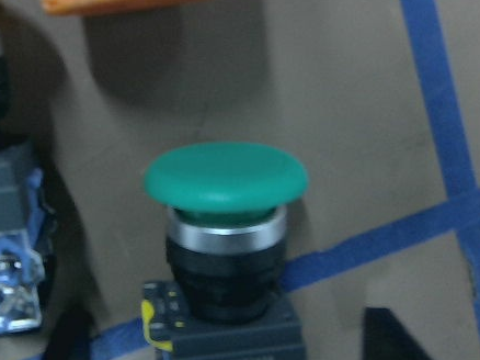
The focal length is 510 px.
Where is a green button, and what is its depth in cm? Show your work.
Position in the image: (213, 178)
Opposite edges: (145, 186), (305, 171)
Size in pixels = √((305 - 145)² + (186 - 171)²) = 161 px
Actual size ≈ 3.8 cm
Depth = focal length · actual size / size in pixels = 510 · 3.8 / 161 = 12.0 cm
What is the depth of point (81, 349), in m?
0.138
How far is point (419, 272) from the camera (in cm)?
15.8
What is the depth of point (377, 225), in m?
0.152
